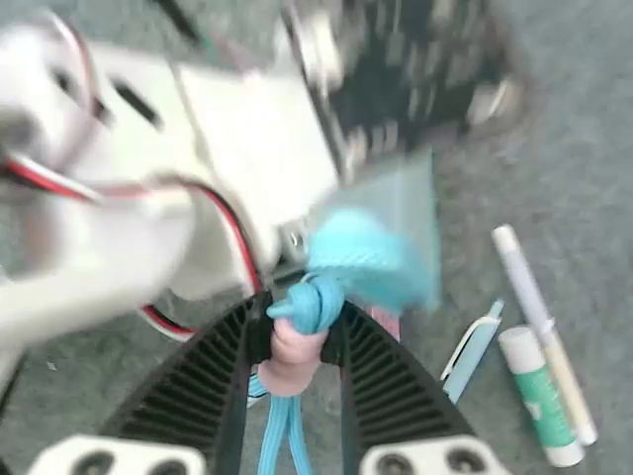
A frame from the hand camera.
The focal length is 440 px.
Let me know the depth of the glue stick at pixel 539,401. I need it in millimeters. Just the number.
261

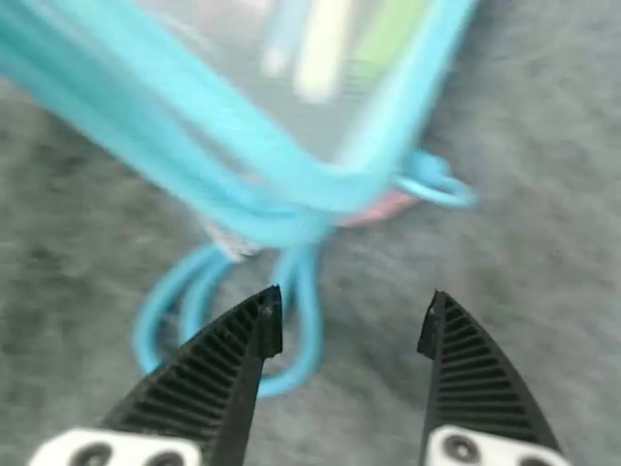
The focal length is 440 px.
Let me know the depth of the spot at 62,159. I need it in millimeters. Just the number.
159

